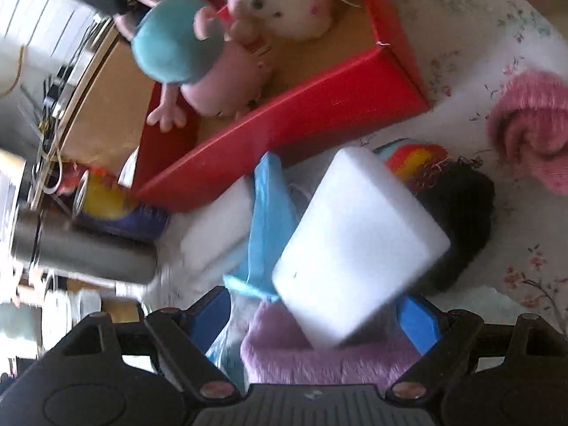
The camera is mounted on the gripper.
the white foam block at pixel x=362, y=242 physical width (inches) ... 2
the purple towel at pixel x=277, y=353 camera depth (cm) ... 17
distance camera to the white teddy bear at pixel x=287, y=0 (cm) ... 23
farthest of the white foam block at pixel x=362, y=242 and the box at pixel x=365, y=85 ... box
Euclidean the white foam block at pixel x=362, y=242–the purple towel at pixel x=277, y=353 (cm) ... 8
